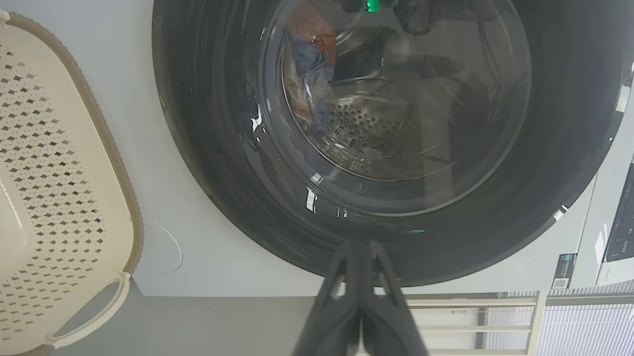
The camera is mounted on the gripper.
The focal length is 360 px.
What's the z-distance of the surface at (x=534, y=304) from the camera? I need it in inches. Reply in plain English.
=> The distance from the camera to the surface at (x=534, y=304) is 50.6 inches.
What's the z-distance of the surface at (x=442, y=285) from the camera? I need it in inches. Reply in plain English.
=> The distance from the camera to the surface at (x=442, y=285) is 19.1 inches.
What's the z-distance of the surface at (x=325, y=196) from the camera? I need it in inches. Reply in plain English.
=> The distance from the camera to the surface at (x=325, y=196) is 18.4 inches.
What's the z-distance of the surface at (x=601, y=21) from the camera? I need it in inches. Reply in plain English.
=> The distance from the camera to the surface at (x=601, y=21) is 11.0 inches.
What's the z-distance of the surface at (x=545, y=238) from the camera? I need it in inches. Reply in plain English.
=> The distance from the camera to the surface at (x=545, y=238) is 16.3 inches.
